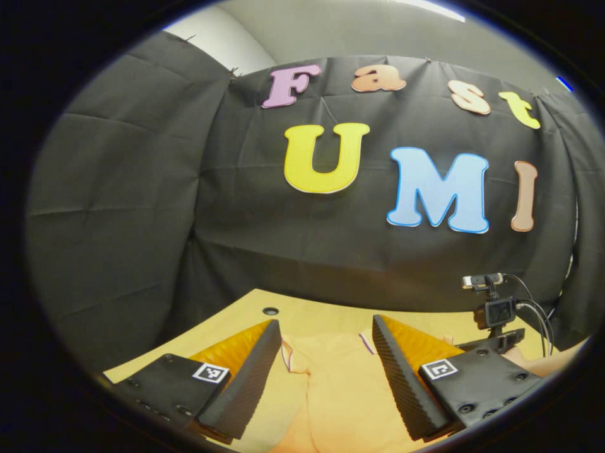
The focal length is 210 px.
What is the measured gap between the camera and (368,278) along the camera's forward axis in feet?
2.30

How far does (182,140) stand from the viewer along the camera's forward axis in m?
0.88

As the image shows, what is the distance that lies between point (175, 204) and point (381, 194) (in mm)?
990

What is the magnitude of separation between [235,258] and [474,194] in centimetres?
106.5

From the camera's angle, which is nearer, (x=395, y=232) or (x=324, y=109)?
(x=395, y=232)

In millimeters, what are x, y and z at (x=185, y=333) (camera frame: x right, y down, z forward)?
(-352, 341, 430)

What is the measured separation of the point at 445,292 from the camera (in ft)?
1.97

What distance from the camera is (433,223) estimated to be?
0.61m

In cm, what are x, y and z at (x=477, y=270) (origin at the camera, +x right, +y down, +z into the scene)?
(66.7, 19.1, 54.1)

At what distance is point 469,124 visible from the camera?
1.739ft

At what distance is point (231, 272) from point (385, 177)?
0.83 metres

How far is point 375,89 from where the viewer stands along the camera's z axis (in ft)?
2.30

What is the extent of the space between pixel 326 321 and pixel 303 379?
0.30 metres

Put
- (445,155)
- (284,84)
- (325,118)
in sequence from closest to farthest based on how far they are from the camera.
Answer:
(445,155) → (325,118) → (284,84)

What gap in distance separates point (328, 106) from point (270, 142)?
1.087 ft

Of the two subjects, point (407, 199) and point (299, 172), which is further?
point (299, 172)

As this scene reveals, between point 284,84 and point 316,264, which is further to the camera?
point 284,84

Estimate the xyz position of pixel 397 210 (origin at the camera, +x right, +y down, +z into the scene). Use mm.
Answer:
(338, -66, 660)

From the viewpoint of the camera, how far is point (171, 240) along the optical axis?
0.90 metres

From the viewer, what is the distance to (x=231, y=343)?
0.331 ft

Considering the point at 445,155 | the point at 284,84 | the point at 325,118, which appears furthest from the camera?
the point at 284,84

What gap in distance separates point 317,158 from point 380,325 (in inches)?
30.69

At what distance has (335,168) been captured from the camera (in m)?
0.76
